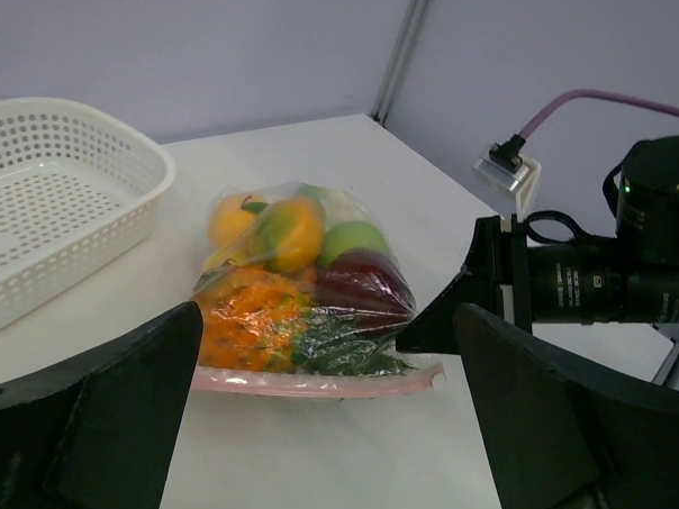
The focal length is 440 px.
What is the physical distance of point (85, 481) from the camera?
0.079 m

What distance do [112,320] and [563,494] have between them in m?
0.443

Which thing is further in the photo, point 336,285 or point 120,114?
point 120,114

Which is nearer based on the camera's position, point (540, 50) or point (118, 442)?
point (118, 442)

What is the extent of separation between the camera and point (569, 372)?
0.088 meters

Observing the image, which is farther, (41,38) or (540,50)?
(540,50)

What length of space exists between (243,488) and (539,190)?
0.710m

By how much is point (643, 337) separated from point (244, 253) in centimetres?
59.6

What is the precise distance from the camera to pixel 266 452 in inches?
14.92

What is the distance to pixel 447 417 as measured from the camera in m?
0.452

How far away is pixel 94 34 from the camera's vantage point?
0.531 m

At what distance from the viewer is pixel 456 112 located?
0.878 metres

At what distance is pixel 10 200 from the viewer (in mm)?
505

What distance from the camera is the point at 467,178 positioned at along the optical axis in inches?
35.71

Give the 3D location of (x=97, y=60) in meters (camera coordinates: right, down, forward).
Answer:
(-0.308, -0.247, 0.552)

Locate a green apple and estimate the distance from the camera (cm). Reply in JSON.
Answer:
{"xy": [352, 239], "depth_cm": 41.7}

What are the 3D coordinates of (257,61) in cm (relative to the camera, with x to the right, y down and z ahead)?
(-13.3, -31.6, 71.5)

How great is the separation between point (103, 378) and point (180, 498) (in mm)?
310
